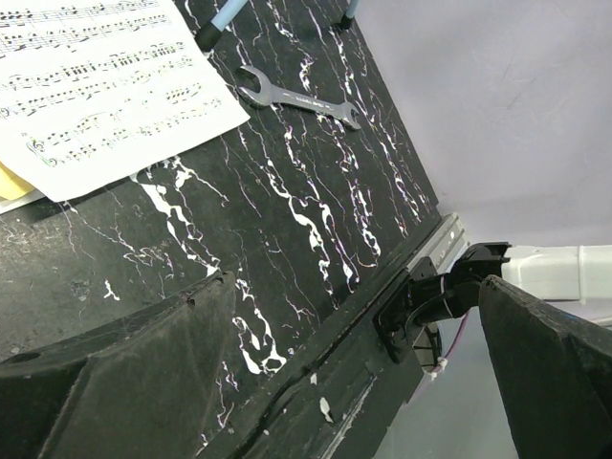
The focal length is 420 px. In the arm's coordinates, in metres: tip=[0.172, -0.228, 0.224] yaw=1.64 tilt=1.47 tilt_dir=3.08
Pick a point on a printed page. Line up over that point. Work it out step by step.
Printed page: pixel (97, 95)
Going straight down, the gripper lands at: (95, 363)
Error right in the picture ≈ -0.060 m
Error up in the picture ≈ 0.186 m
Picture right, in the arm's axes = (cos(yaw), sin(yaw)) = (cos(1.64), sin(1.64)) = (-0.069, 0.998)
Picture up, in the arm's axes = (-sin(yaw), cos(yaw)) = (-0.998, -0.069)
Move = error right × picture right + error up × picture up = -0.060 × (-0.069, 0.998) + 0.186 × (-0.998, -0.069) = (-0.181, -0.073) m
New position = tip + move = (0.172, -0.228) + (-0.181, -0.073) = (-0.009, -0.301) m
Distance to move = √((-0.181)² + (-0.073)²) = 0.195 m
Lined up to begin with (within 0.02 m)? 0.195 ≥ 0.02, so no
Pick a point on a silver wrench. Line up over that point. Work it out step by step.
Silver wrench: pixel (272, 95)
Going straight down, the gripper lands at: (95, 363)
Error right in the picture ≈ 0.087 m
Error up in the picture ≈ 0.313 m
Picture right, in the arm's axes = (cos(yaw), sin(yaw)) = (cos(1.64), sin(1.64)) = (-0.069, 0.998)
Picture up, in the arm's axes = (-sin(yaw), cos(yaw)) = (-0.998, -0.069)
Move = error right × picture right + error up × picture up = 0.087 × (-0.069, 0.998) + 0.313 × (-0.998, -0.069) = (-0.318, 0.065) m
New position = tip + move = (0.172, -0.228) + (-0.318, 0.065) = (-0.146, -0.163) m
Distance to move = √((-0.318)² + 0.065²) = 0.325 m
Lined up to begin with (within 0.02 m)? 0.325 ≥ 0.02, so no
